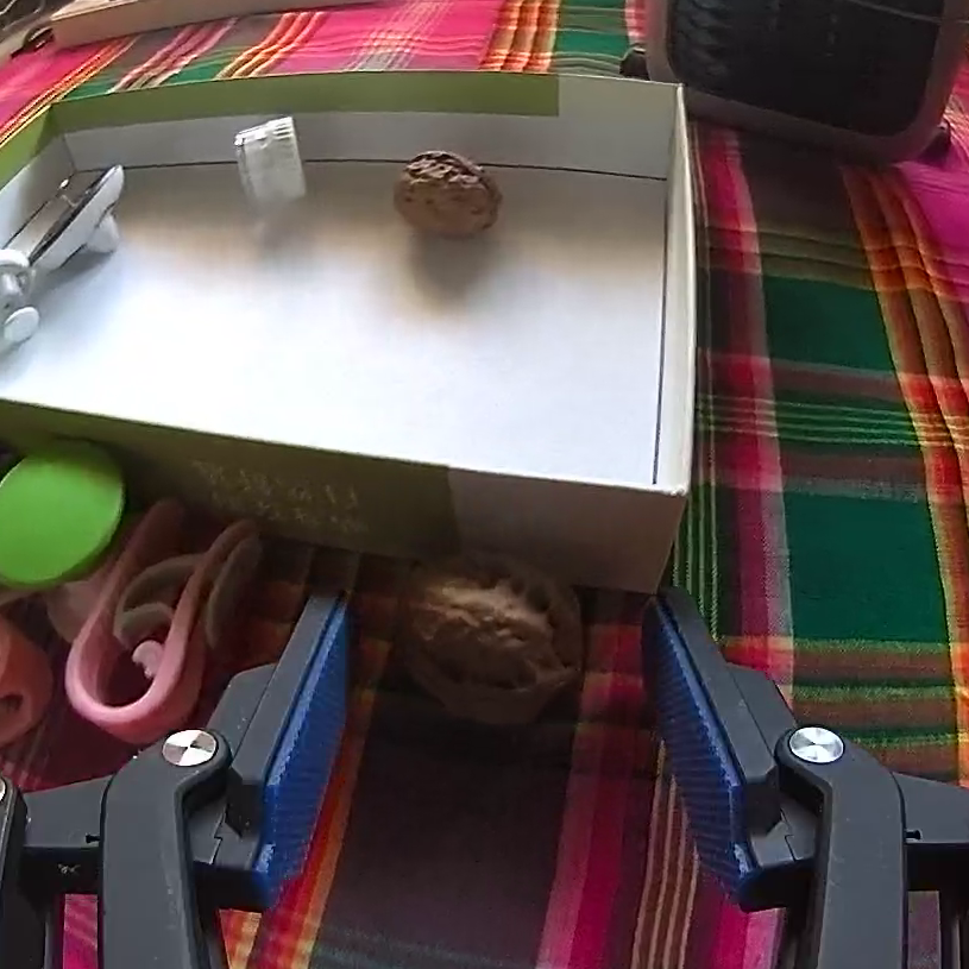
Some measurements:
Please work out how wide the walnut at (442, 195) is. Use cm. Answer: Approx. 2.8 centimeters
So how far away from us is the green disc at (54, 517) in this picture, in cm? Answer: Approx. 11.5 centimeters
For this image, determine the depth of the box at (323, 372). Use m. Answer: Approx. 0.174 meters
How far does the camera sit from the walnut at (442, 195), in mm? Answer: Approx. 186 millimeters
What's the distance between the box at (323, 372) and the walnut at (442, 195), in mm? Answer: Approx. 56 millimeters
